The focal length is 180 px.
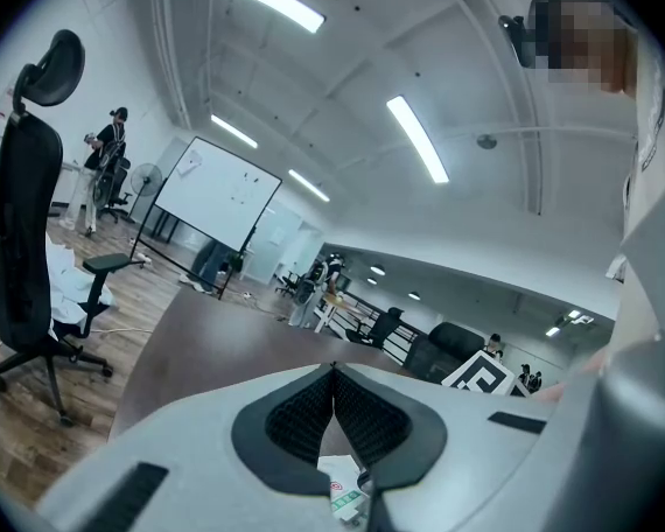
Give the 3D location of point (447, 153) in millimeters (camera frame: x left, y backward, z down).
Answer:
(-1819, -2284, -1806)

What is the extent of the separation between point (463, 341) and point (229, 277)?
205.9 cm

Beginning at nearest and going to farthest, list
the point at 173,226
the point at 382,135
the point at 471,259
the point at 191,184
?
the point at 191,184 → the point at 471,259 → the point at 382,135 → the point at 173,226

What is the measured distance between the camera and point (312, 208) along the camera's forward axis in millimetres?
5208

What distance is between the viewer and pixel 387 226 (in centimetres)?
399.8

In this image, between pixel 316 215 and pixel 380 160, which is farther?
pixel 316 215

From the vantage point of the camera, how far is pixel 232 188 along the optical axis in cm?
160.2

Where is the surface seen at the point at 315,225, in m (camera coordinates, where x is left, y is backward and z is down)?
(0.511, -5.327, -1.238)

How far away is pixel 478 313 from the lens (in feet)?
15.045

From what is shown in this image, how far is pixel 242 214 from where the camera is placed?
5.421 ft

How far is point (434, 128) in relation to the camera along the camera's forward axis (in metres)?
2.006

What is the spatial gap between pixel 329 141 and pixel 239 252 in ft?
10.831

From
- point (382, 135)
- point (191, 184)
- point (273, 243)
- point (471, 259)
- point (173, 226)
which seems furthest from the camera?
point (273, 243)

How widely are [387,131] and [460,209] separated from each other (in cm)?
187.7

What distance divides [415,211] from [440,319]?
152.08 inches

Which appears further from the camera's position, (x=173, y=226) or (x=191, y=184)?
(x=173, y=226)

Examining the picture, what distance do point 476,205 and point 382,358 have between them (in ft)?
10.441

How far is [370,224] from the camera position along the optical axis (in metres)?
4.500

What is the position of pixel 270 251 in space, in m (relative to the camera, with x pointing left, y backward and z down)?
(1.782, -4.877, -0.430)

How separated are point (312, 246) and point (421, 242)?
3.262 m

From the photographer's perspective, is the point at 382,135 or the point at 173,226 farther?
the point at 173,226

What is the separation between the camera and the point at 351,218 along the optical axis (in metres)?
5.242

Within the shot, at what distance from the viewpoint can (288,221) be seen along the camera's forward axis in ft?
16.359
